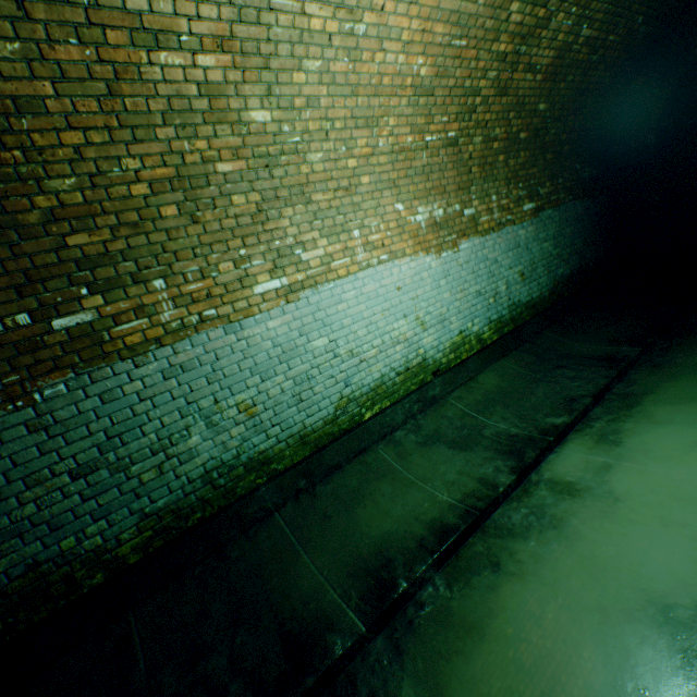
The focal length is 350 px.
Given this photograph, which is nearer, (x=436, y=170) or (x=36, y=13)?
(x=36, y=13)

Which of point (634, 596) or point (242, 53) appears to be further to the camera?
point (242, 53)

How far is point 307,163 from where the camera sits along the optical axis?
3576mm

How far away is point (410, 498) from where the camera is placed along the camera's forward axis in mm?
3303

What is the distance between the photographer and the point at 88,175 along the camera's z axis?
2572 mm

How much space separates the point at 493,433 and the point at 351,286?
7.60ft

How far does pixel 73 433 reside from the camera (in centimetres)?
267

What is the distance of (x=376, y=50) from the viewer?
3.42m

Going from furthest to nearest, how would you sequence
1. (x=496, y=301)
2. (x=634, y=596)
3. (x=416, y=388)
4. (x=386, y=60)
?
(x=496, y=301) → (x=416, y=388) → (x=386, y=60) → (x=634, y=596)

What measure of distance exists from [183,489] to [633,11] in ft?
29.2

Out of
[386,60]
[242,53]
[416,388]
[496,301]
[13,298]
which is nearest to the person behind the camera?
[13,298]

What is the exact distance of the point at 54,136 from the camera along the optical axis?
2381mm

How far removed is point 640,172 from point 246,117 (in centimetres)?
878

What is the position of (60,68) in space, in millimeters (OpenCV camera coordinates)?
(-1845, -1796, 2232)

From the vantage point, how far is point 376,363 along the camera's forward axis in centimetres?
423

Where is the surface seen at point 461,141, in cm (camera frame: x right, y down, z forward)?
(156, -287, 482)

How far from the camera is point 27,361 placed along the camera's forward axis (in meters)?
2.53

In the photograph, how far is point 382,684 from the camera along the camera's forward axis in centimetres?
204

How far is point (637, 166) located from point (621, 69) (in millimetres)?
2085

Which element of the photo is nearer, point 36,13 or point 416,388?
point 36,13

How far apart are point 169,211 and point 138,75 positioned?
0.92 metres

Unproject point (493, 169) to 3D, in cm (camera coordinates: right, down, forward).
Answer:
(226, -279, 542)

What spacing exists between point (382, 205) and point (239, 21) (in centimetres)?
218
